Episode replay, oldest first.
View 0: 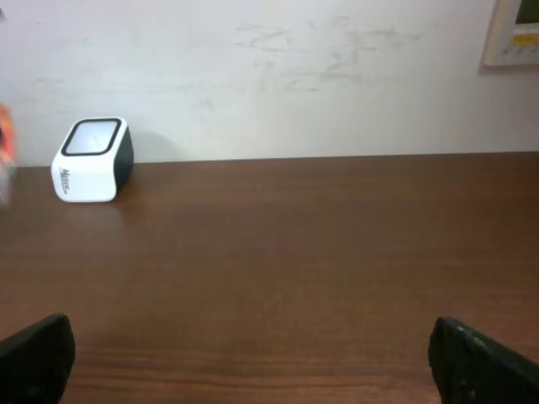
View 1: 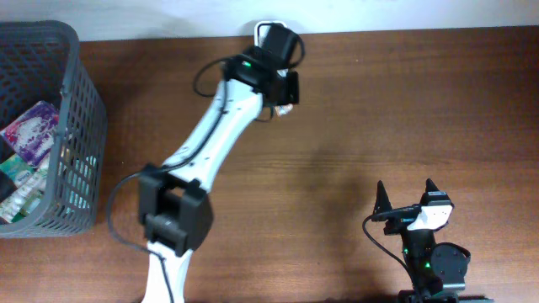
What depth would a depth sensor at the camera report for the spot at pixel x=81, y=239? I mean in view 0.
0.432 metres
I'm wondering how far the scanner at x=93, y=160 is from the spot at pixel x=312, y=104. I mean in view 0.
0.344 metres
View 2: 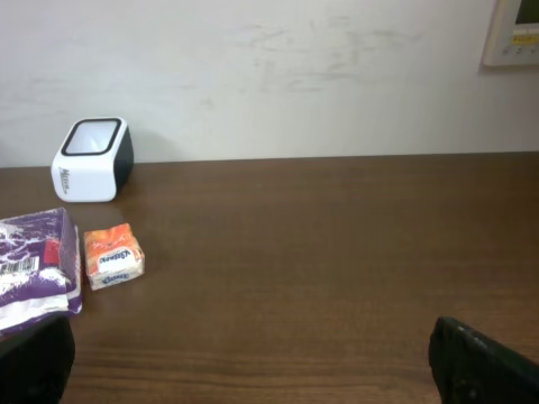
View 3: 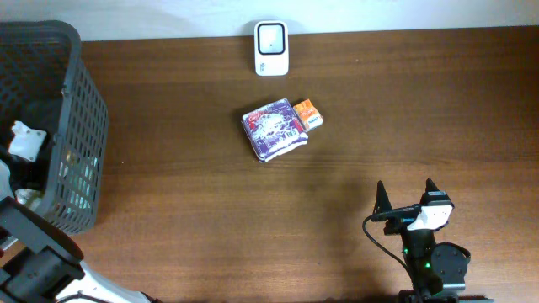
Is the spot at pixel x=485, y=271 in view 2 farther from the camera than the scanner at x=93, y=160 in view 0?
no
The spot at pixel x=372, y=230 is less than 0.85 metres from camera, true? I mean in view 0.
yes
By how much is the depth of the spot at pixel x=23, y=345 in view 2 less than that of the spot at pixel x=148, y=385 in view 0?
0.192 metres
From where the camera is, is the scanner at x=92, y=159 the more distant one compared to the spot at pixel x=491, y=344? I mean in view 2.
yes
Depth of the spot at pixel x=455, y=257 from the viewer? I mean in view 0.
0.392 metres
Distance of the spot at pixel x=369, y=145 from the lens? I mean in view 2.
0.629 metres
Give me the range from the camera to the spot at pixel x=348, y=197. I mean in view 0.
0.508 metres
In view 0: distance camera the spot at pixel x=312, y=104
0.594 metres
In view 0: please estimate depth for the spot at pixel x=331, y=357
0.286 metres
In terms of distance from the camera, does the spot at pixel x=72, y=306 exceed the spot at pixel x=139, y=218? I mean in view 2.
no
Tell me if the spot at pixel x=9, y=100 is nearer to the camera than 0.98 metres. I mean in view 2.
yes
